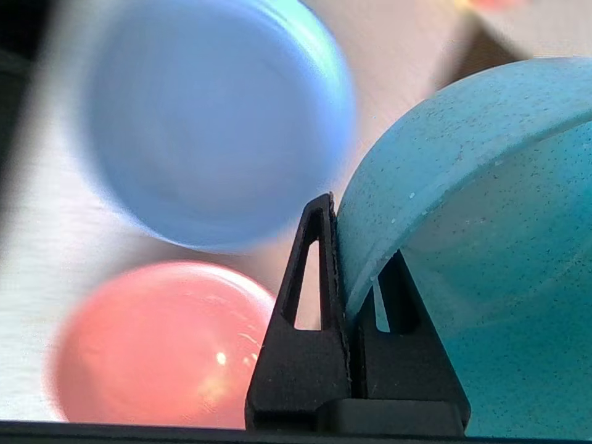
Looking at this photo, what's the depth of the point at column 58, row 251? Answer: About 0.300 m
Looking at this photo, what's the depth of the point at column 390, row 208? Answer: About 0.084 m
Estimate depth: the point at column 480, row 23. Answer: About 0.371 m
From this vantage point, how far off is the point at column 256, row 166? Answer: About 0.333 m
closer to camera: the point at column 84, row 243 or the point at column 583, row 134? Answer: The point at column 583, row 134
what is distance of the point at column 233, row 298 to the camera Answer: About 0.352 m
